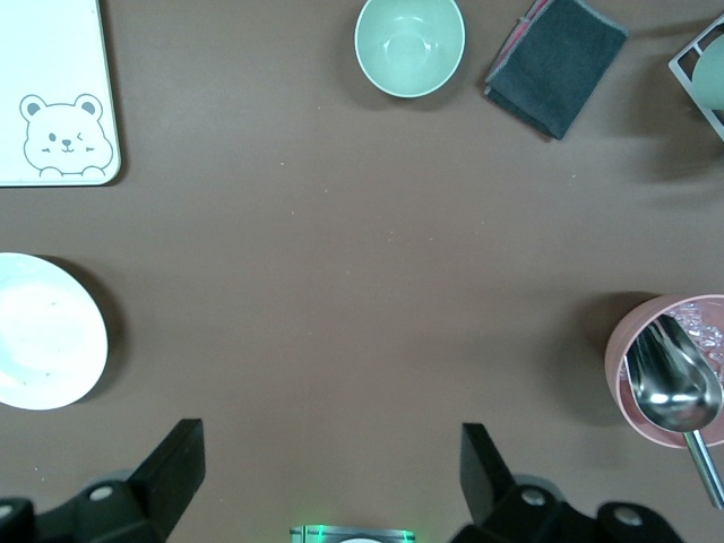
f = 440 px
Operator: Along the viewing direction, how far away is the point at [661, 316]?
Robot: approx. 0.545 m
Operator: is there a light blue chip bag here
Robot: no
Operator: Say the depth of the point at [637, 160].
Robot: approx. 0.552 m
